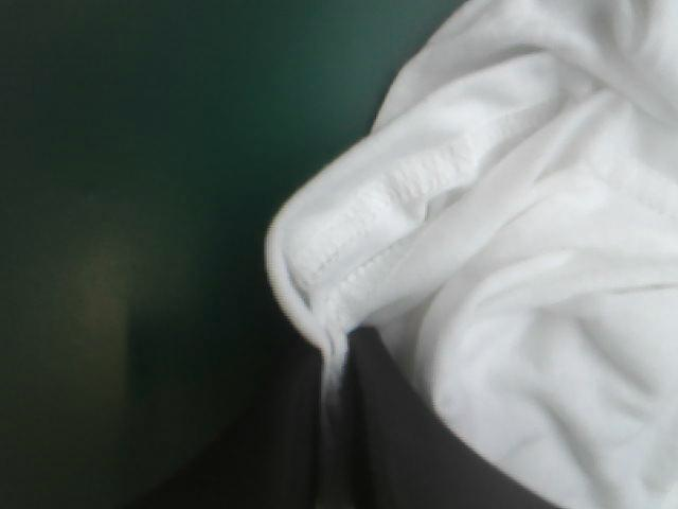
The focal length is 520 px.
The camera is separated from the T-shirt seen at [529, 265] by 104 millimetres.
The depth of the spot at pixel [314, 168] is 109 millimetres.
From where the picture was taken, the spot at pixel [675, 262] is about 105 millimetres away.
In camera coordinates, the spot at pixel [616, 181] has a depth of 106 millimetres.
The z-distance from the camera to the spot at pixel [311, 153] is 108 millimetres.
The depth of the spot at pixel [142, 27] is 105 millimetres.
The distance from the camera to the spot at pixel [377, 335] is 112 millimetres.
